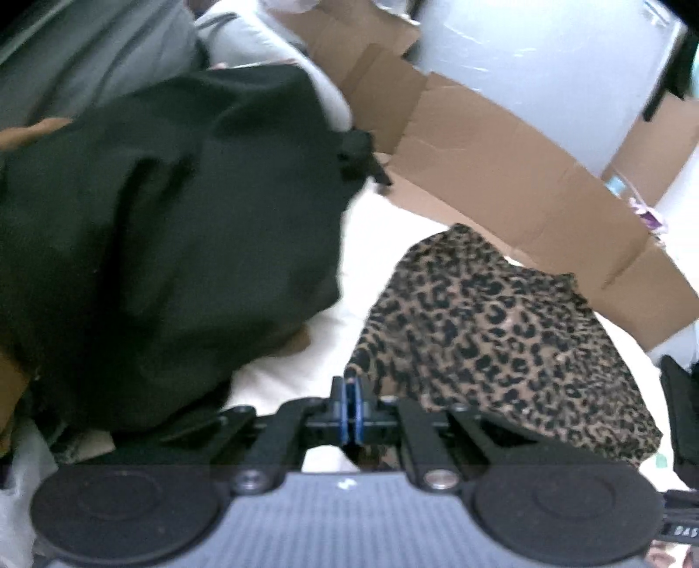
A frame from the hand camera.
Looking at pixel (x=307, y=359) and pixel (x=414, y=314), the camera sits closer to pixel (x=307, y=359).
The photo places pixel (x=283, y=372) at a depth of 24.9 centimeters.
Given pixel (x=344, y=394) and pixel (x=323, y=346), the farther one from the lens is pixel (x=323, y=346).
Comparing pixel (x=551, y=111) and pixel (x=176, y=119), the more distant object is pixel (x=551, y=111).
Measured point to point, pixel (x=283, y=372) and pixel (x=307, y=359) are 2.5 centimeters apart.
